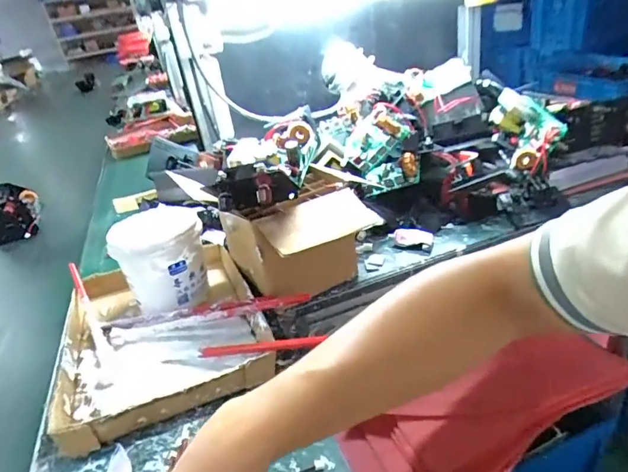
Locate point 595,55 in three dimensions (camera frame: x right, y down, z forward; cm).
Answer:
(119.0, -76.4, 190.1)

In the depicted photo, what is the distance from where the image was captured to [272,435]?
0.258m

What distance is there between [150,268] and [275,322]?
181mm

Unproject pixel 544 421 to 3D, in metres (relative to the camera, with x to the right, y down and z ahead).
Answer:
(0.444, 0.356, 0.864)

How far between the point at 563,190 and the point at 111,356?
2.372 feet

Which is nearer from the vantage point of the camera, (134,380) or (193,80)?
(134,380)

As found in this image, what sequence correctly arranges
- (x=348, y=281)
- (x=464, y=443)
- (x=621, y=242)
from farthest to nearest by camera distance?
(x=464, y=443)
(x=348, y=281)
(x=621, y=242)

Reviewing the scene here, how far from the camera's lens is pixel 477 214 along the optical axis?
2.649ft

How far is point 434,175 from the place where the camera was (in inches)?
30.24

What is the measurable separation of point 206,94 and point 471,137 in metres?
0.597

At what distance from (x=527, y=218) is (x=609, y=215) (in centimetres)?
45.6

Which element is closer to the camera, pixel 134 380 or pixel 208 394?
pixel 208 394

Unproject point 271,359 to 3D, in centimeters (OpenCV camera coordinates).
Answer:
(-4.6, 13.4, 48.9)

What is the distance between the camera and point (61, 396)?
481 mm

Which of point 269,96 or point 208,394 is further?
point 269,96

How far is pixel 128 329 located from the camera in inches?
23.14

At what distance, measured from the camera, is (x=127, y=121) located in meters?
1.930

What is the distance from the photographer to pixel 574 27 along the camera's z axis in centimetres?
181.5

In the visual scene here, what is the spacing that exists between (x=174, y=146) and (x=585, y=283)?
2.717 feet

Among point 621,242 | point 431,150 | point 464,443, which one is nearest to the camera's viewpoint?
point 621,242

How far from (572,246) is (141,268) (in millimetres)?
502

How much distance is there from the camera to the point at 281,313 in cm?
61.3

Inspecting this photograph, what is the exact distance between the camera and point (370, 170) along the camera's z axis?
30.58 inches
